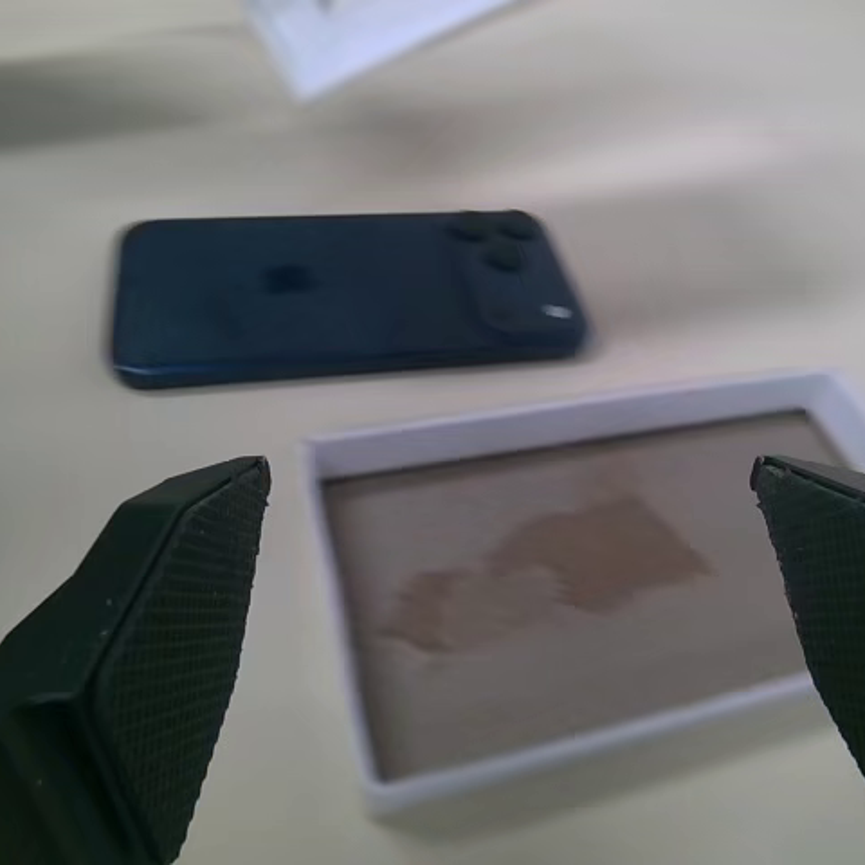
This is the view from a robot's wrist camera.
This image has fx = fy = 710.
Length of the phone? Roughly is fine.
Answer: Lengthwise, the phone comes in at around 15 centimeters.
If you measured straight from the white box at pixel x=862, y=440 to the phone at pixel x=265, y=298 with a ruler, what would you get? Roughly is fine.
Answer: The white box at pixel x=862, y=440 and the phone at pixel x=265, y=298 are 20 centimeters apart.
